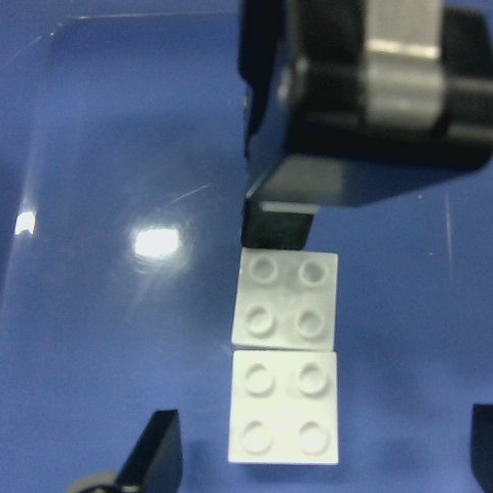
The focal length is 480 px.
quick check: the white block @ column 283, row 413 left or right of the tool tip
left
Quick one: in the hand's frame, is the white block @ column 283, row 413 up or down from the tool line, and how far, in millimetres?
up: 10 millimeters
